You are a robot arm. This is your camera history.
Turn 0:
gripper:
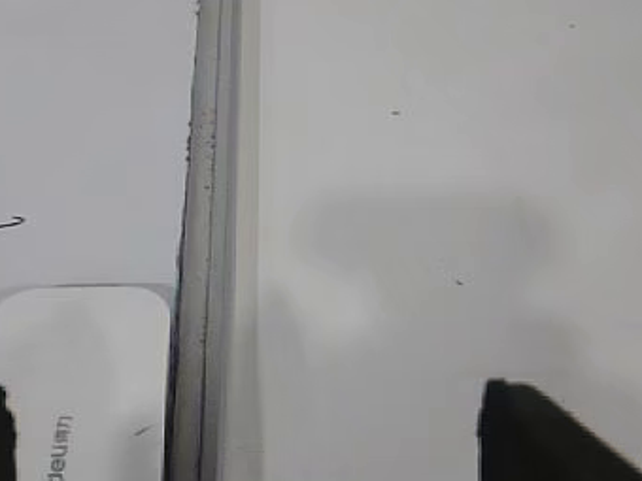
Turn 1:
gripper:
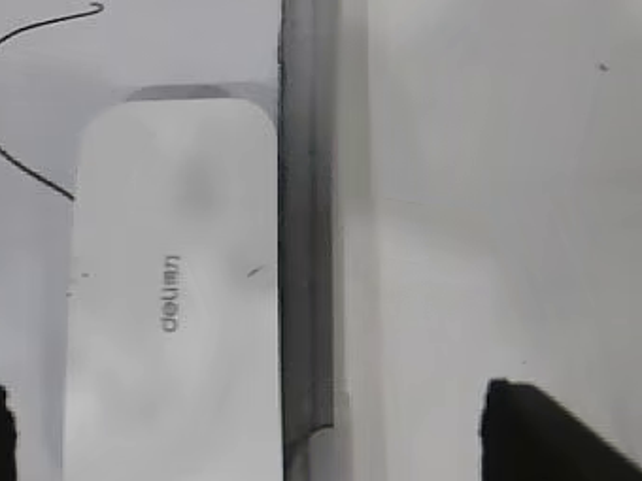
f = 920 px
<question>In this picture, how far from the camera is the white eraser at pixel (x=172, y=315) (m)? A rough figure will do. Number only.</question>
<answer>0.26</answer>
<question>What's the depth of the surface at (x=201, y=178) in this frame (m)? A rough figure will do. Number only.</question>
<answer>0.27</answer>
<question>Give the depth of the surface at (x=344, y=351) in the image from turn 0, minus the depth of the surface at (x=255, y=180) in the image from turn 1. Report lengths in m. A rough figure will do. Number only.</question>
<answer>0.07</answer>
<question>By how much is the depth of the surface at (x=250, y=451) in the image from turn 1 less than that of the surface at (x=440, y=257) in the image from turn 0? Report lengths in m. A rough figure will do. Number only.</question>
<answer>0.12</answer>
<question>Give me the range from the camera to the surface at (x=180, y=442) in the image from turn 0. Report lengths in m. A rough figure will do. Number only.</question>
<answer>0.31</answer>
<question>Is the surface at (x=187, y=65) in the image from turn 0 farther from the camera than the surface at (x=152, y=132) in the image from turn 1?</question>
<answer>yep</answer>
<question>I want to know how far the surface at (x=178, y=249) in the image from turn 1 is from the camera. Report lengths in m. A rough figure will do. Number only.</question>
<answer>0.26</answer>
